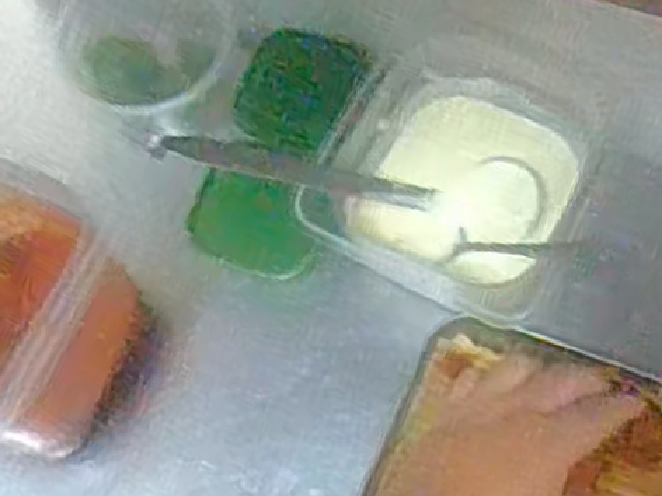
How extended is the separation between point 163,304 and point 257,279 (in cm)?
6.0

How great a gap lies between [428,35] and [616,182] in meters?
0.15

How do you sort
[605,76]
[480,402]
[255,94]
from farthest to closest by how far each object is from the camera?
[255,94]
[605,76]
[480,402]

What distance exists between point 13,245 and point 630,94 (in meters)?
0.39

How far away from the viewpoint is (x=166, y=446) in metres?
0.62

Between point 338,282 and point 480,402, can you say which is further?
point 338,282

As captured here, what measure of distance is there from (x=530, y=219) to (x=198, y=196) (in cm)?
21.0

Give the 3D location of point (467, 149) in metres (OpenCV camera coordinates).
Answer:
(0.088, -0.064, 0.628)

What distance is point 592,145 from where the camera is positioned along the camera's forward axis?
583 millimetres

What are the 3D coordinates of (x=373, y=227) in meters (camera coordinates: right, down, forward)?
(0.027, -0.013, 0.615)

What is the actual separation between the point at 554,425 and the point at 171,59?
399 mm

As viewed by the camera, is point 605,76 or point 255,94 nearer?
point 605,76

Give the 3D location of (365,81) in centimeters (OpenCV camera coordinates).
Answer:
(2.1, -9.8, 58.5)

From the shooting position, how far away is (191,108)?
666 mm

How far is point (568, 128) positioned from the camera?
59.0 cm

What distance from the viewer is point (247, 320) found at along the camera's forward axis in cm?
62.5

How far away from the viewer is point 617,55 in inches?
22.91

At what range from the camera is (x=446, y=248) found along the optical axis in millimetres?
612

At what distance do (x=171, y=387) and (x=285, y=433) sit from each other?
0.08 meters

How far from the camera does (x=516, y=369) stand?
20.36 inches

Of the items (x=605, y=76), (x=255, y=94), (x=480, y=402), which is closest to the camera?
(x=480, y=402)

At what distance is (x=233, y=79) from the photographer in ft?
2.19
